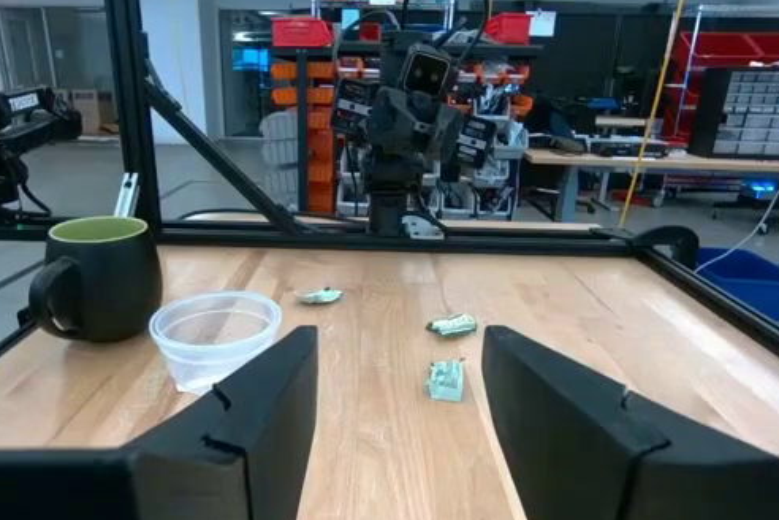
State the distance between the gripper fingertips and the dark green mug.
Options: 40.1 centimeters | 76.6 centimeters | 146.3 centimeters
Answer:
40.1 centimeters
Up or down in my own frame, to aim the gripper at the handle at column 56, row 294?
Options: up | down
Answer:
down
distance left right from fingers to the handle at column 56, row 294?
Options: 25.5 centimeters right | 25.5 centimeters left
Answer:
25.5 centimeters left
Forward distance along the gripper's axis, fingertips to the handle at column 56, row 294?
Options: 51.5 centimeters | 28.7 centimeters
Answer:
28.7 centimeters
